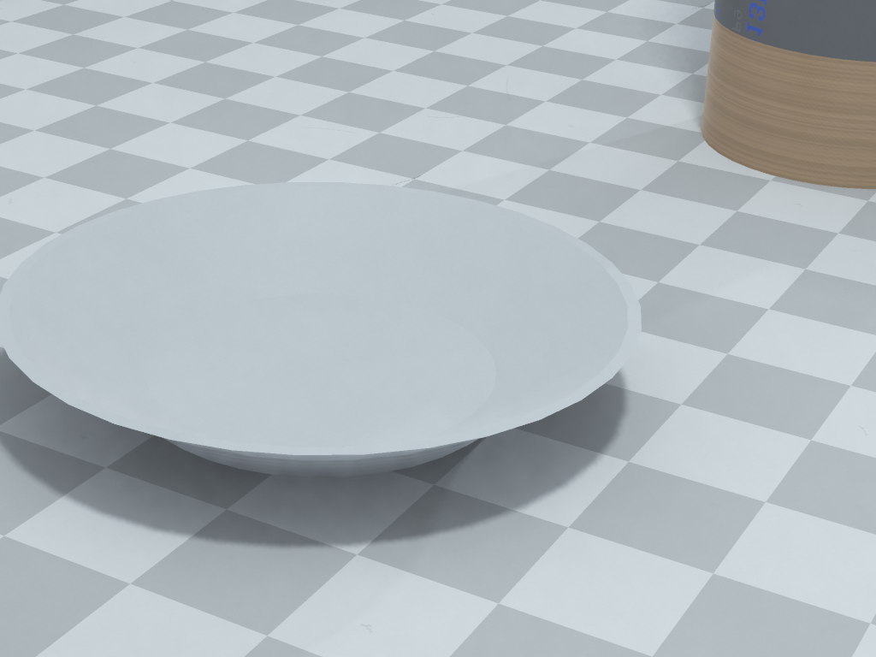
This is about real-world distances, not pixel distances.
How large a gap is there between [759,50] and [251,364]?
211mm

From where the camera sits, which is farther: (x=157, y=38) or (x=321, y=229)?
(x=157, y=38)

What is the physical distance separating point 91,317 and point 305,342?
0.163 ft

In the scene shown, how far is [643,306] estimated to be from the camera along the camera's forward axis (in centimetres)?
42.9

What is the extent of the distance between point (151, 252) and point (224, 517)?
0.102 meters

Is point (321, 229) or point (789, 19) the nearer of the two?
point (321, 229)

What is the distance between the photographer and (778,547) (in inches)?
12.95

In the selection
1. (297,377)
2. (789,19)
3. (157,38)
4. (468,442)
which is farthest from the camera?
(157,38)

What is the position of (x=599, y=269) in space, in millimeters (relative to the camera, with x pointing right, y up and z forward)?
(38, 14, 396)

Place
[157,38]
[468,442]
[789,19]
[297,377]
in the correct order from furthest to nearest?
[157,38]
[789,19]
[297,377]
[468,442]

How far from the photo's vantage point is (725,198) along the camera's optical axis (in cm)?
50.0

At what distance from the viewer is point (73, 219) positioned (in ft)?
1.535

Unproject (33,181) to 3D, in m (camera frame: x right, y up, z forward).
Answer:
(-0.119, 0.043, 0.493)

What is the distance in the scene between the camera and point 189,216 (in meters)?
0.423

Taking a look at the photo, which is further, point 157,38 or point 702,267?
point 157,38

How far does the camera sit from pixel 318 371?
381mm

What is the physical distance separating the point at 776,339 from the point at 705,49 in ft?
0.840

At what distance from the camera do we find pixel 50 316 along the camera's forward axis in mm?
373

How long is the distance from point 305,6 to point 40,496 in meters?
0.382

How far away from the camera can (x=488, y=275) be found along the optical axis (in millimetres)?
413

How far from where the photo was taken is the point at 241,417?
0.360 m

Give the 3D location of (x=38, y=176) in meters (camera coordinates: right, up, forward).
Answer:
(-0.119, 0.045, 0.497)

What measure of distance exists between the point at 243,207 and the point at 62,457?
0.336 feet
